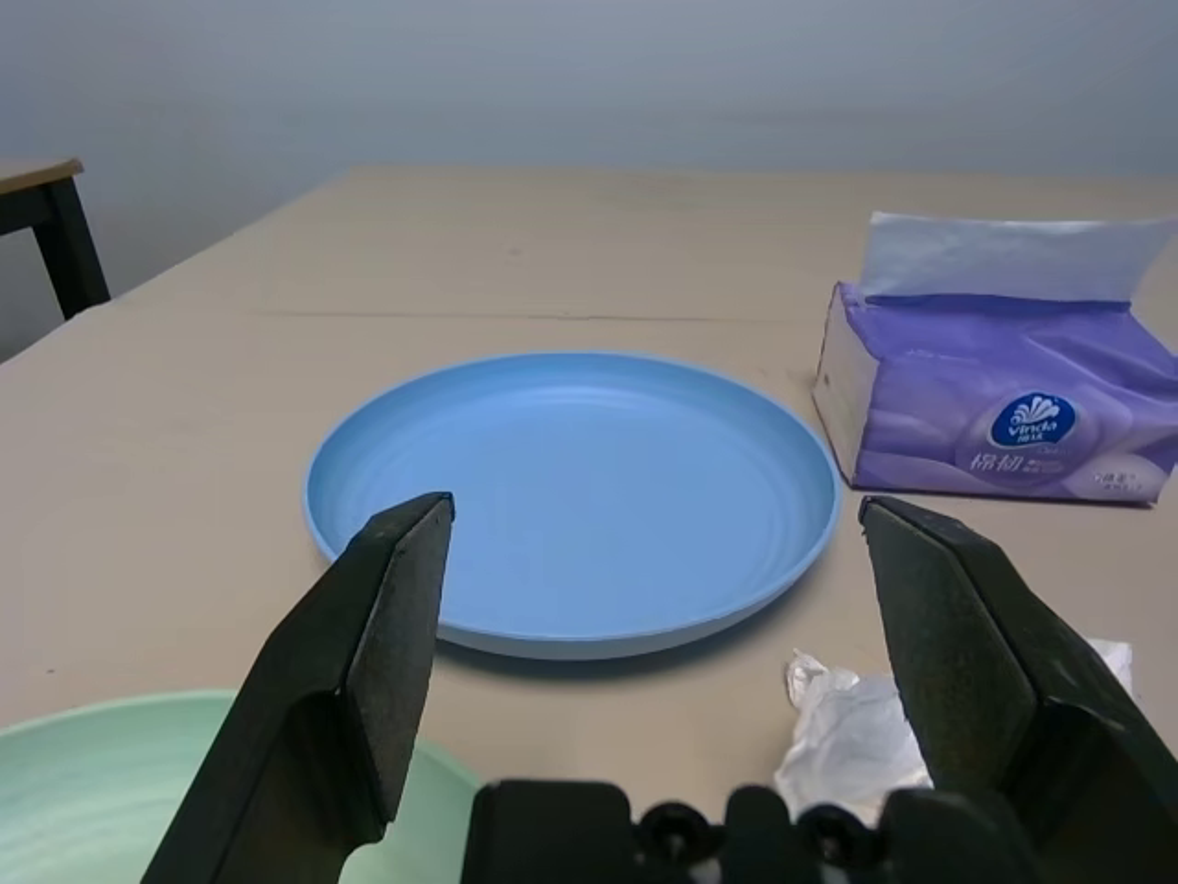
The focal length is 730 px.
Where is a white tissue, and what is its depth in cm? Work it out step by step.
Pixel: (917, 256)
Opposite edges: (866, 254), (1153, 259)
Size in pixels = sqrt((1153 - 866)**2 + (259 - 254)**2) = 287 px
Physical size ~ 10.4 cm
Depth = focal length * physical size / size in pixels = 730 * 10.4 / 287 = 26.5 cm
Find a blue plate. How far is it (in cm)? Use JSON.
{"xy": [639, 498], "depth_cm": 27.5}
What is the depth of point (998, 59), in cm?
121.9
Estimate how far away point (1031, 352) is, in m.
0.273
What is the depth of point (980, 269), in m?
0.275
